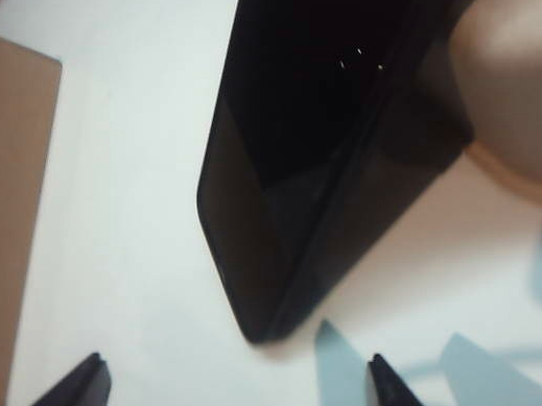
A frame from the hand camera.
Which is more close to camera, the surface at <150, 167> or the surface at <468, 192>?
surface at <468, 192>
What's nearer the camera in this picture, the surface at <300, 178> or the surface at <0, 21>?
surface at <300, 178>
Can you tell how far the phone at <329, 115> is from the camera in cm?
12.2
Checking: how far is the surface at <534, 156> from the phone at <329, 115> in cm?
5.2
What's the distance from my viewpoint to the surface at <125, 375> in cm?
25.0
